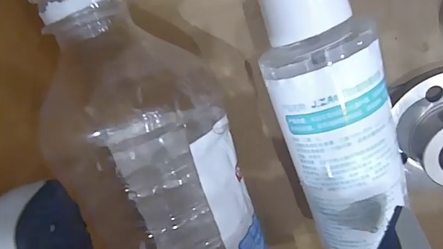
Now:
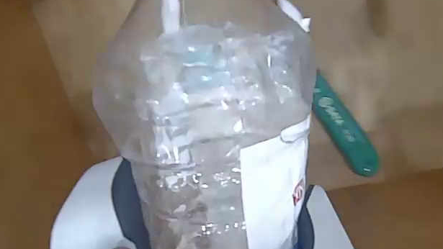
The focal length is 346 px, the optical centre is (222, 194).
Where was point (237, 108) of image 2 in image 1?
moved
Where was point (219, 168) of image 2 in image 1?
moved
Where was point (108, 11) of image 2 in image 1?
out of view
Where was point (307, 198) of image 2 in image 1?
moved
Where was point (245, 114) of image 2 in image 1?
moved
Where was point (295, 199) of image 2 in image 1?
moved
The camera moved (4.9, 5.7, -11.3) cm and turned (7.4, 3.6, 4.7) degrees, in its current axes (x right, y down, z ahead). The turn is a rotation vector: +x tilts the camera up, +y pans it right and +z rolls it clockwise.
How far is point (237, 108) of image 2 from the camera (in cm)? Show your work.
In image 1: it moved, so can't triangulate
Depth by eye: about 9.0 cm
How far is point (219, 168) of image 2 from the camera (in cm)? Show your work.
In image 1: it moved, so can't triangulate
Depth by eye: about 9.7 cm
